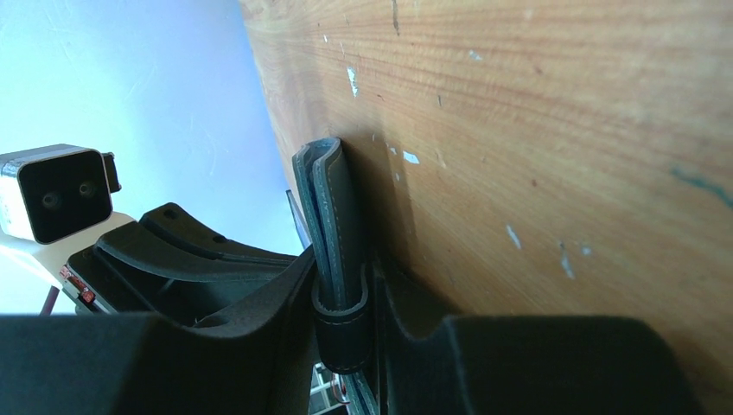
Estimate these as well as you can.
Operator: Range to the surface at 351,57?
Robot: That's 113 mm.
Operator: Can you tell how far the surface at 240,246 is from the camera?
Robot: 196 mm, roughly.
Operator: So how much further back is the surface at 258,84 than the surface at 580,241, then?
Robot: Something like 542 mm.
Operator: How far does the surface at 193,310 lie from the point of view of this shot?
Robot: Somewhere near 185 mm.
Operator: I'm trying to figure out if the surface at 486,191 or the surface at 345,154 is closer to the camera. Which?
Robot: The surface at 486,191 is nearer.
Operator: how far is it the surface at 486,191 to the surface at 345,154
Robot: Close to 100 mm.
